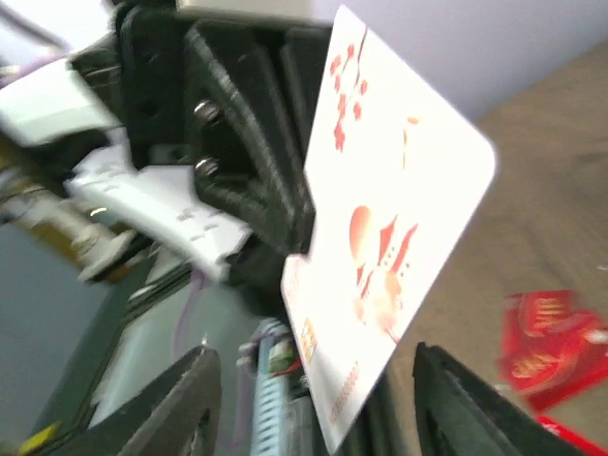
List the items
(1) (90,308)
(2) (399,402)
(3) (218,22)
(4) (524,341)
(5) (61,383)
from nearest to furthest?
(3) (218,22) → (4) (524,341) → (2) (399,402) → (5) (61,383) → (1) (90,308)

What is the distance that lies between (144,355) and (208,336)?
18.5 centimetres

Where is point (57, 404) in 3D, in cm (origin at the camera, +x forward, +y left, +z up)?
(274.5, 167.3, -120.0)

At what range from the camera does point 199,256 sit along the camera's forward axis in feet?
1.440

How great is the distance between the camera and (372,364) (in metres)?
0.073

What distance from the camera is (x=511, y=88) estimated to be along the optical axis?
0.670 meters

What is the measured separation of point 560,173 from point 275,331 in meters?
0.396

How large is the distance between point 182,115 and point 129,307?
96.1cm

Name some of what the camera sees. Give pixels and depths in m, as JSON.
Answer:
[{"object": "red cards", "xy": [560, 343], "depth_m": 0.316}, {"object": "white card", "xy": [395, 235], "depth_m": 0.064}]

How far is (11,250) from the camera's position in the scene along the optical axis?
3111 millimetres

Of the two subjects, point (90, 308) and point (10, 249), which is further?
point (90, 308)

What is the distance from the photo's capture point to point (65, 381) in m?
2.837

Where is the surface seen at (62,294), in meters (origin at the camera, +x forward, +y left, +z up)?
(3.236, 1.932, -0.530)

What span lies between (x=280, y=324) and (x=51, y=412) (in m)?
2.948

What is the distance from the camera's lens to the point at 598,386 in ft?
0.921

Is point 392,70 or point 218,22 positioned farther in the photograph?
point 218,22

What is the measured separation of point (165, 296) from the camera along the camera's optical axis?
904mm

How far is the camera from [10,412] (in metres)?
2.627
